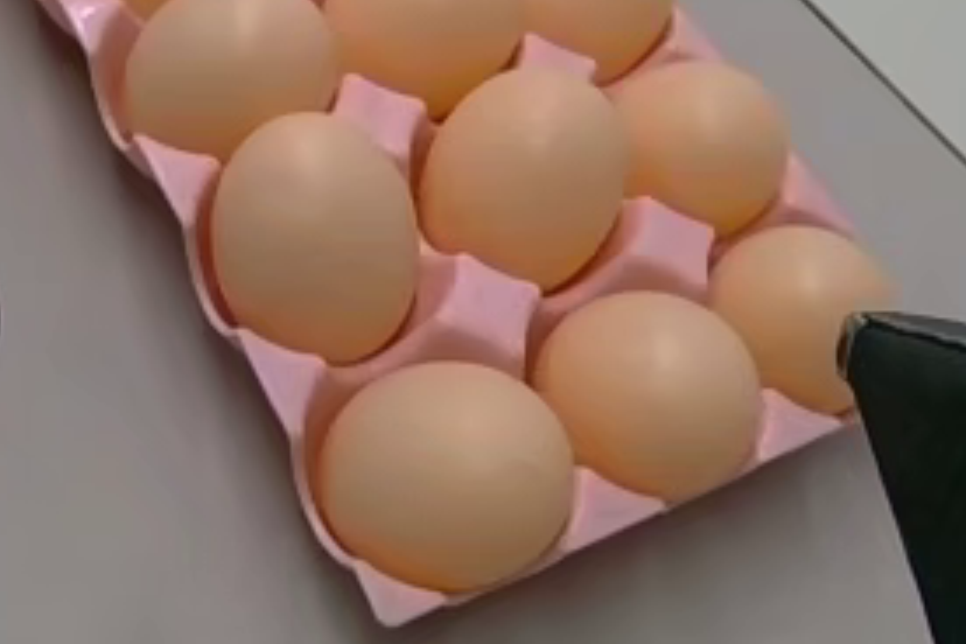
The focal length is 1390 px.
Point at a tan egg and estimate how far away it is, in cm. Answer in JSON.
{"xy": [526, 166], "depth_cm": 26.5}
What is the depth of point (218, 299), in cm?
25.7
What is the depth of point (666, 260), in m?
0.275
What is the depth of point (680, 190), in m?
0.282
